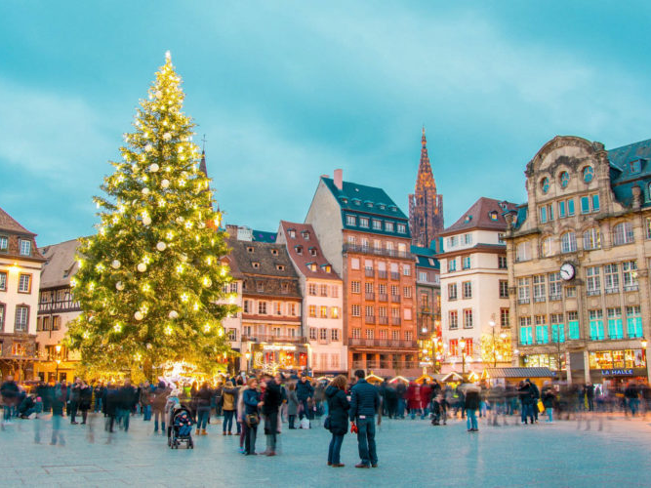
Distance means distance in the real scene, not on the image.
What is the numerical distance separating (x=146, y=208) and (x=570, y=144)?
39.4m

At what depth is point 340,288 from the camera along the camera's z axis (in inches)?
2974

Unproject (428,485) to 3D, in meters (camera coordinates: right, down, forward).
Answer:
(1.41, 3.30, 10.24)

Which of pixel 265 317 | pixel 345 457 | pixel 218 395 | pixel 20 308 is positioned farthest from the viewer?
pixel 265 317

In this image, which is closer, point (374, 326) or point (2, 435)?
point (2, 435)

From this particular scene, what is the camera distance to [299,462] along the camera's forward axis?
44.9 feet

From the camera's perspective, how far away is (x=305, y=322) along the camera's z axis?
239ft

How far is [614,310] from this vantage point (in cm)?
5465

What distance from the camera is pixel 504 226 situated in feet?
227

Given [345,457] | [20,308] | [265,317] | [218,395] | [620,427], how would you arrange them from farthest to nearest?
[265,317] > [20,308] > [218,395] > [620,427] > [345,457]

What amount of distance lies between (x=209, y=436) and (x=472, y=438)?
23.8 feet

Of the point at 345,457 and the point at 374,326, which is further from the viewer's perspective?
the point at 374,326

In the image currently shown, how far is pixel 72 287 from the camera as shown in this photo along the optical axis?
31166 millimetres

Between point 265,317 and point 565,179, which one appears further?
point 265,317

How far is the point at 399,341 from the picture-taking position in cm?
7801

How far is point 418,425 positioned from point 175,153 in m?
14.8

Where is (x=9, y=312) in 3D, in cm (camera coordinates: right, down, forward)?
(-2429, 529, 5713)

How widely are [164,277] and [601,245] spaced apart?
37635mm

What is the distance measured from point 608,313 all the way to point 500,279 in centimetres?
1423

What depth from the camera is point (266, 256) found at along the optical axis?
74.6 meters

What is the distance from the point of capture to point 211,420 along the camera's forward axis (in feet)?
103

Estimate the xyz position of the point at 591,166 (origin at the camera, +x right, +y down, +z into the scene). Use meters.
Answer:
(20.12, -5.86, 56.85)

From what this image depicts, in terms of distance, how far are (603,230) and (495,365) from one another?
1409 cm
